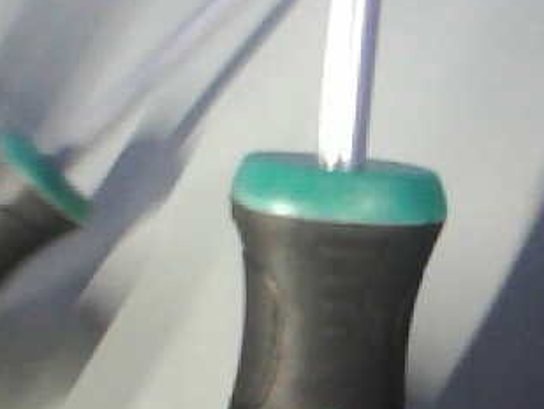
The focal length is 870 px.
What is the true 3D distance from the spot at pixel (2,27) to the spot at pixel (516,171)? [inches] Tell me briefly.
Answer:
Straight line: 6.7 in.
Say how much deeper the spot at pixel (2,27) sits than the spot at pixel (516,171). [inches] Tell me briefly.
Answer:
By about 4.4 in.
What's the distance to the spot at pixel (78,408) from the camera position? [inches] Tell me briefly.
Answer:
It's 7.5 in away.
